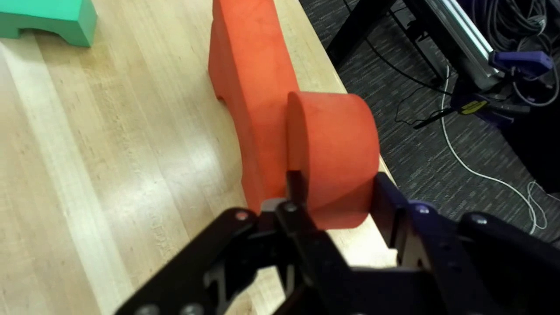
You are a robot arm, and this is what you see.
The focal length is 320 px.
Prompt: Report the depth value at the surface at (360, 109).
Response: 7 in

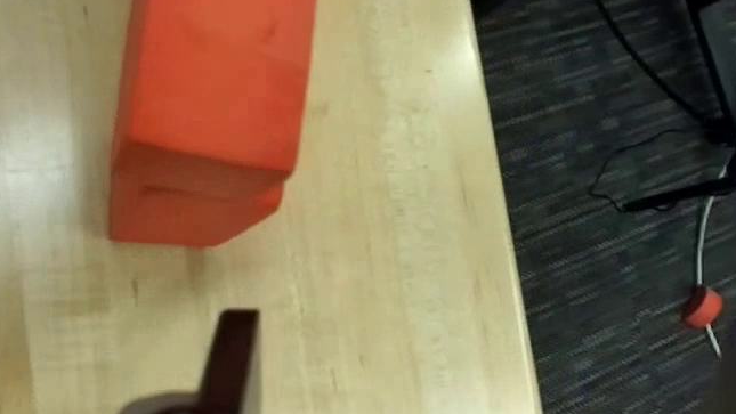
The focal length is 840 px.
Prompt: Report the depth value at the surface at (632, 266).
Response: 66 in

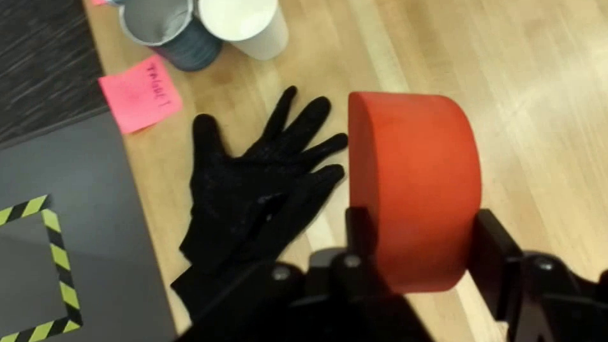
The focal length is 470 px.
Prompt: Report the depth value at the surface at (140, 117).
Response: 23 in

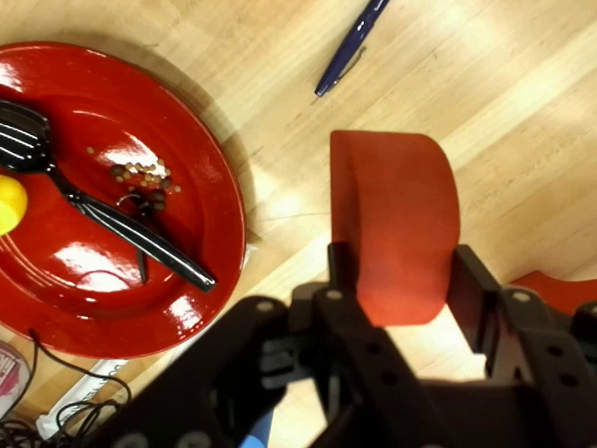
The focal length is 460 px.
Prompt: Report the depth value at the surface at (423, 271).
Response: 6 in

